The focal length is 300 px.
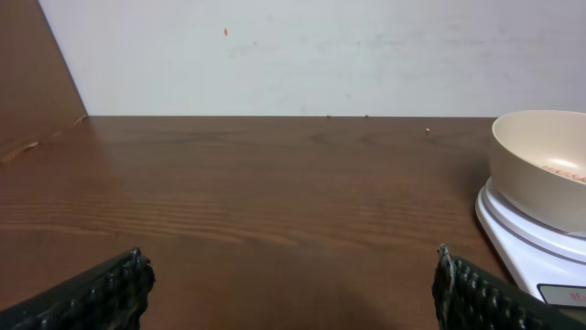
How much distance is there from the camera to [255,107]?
0.608 meters

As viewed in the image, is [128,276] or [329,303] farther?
[329,303]

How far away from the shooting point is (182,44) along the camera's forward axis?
0.553m

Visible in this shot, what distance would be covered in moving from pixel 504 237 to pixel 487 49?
0.383 meters

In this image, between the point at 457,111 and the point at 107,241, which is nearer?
the point at 107,241

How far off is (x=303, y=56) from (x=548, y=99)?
46.6 cm

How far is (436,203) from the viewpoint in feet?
1.202

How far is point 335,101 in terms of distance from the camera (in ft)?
1.925

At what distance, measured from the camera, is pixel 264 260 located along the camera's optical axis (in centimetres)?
30.0

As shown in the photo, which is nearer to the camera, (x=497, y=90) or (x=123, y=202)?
(x=123, y=202)

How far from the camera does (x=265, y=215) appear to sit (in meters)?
0.357

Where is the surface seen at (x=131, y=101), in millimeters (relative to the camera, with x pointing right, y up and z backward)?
(-345, 135, -621)

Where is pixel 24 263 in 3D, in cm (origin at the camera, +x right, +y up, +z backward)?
(-28.2, -10.2, -30.6)

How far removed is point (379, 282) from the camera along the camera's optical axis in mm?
273

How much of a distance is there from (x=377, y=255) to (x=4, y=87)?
2.127ft

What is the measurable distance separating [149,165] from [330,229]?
0.310 meters

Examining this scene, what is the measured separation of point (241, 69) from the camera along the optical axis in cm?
56.9

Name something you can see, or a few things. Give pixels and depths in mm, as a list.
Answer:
- bowl (541, 170): 243 mm
